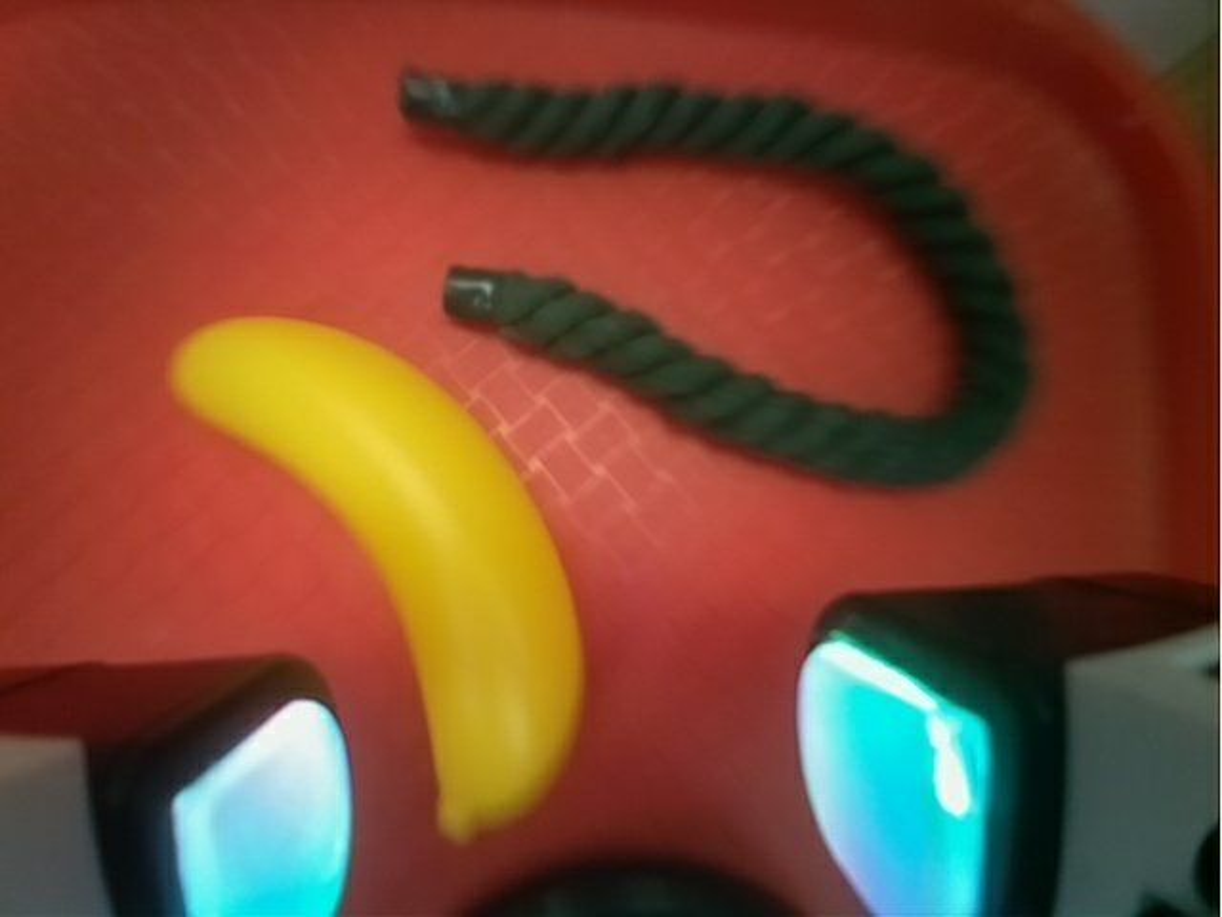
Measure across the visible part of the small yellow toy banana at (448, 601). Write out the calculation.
Real span ≈ 8.3 cm
Opposite edges: (274, 318), (556, 776)
Span in pixels = √((556 - 274)² + (776 - 318)²) = 538 px
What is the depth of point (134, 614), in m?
0.107
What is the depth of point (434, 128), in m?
0.120
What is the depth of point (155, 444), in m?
0.110
